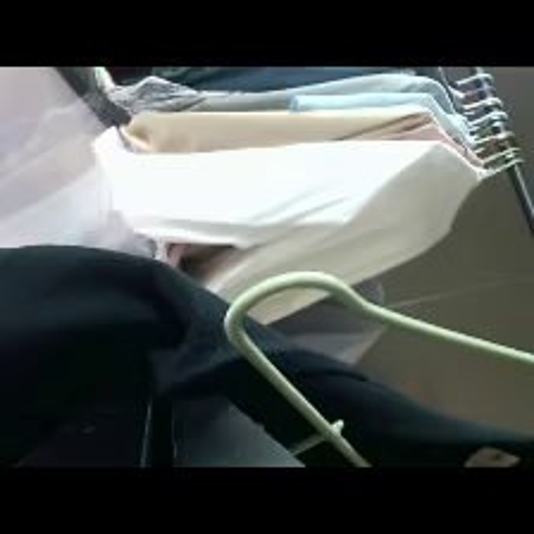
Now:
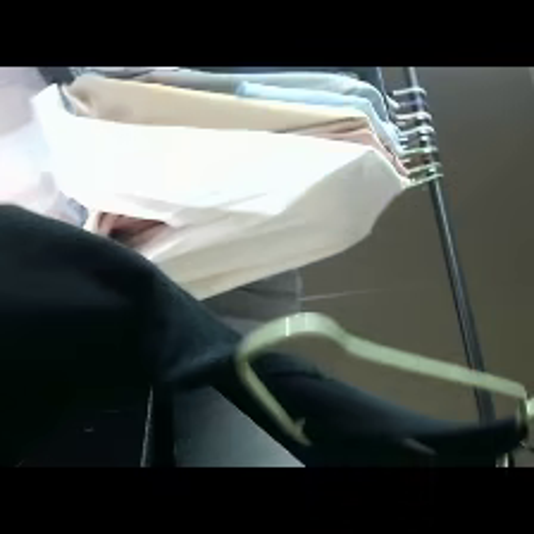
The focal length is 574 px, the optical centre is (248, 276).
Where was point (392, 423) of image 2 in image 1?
on the gripper
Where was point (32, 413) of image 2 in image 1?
on the gripper
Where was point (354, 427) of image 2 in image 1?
on the gripper
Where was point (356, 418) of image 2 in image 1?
on the gripper
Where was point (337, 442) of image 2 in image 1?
on the gripper
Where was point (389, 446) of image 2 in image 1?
on the gripper
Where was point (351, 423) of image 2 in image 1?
on the gripper
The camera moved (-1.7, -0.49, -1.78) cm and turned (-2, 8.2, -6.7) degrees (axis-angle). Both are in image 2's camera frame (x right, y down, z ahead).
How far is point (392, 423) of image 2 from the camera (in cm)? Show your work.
In image 1: it moves with the camera, so can't triangulate
Depth ≈ 11.8 cm
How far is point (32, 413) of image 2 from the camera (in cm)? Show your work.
In image 1: it moves with the camera, so can't triangulate
Depth ≈ 14.3 cm
